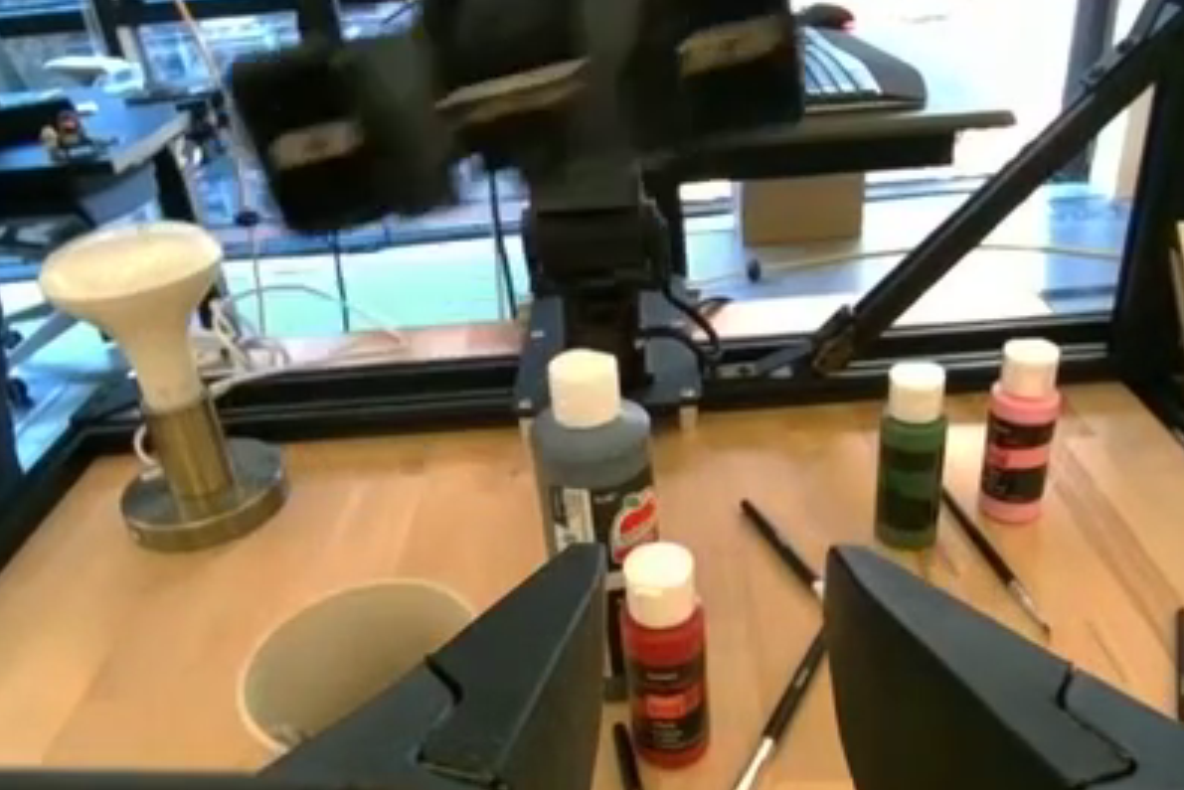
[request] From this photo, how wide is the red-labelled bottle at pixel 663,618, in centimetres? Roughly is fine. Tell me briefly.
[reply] The red-labelled bottle at pixel 663,618 is roughly 3 centimetres across.
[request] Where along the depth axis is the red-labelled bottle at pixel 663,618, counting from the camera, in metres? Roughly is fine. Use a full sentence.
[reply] From the viewpoint of this photo, the red-labelled bottle at pixel 663,618 is 0.37 metres away.
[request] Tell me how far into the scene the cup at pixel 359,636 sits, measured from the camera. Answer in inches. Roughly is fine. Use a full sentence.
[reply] Looking through the camera, the cup at pixel 359,636 is about 14 inches away.
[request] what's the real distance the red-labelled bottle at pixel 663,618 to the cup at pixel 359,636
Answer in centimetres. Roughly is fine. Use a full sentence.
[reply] The distance from the red-labelled bottle at pixel 663,618 to the cup at pixel 359,636 is 11 centimetres.
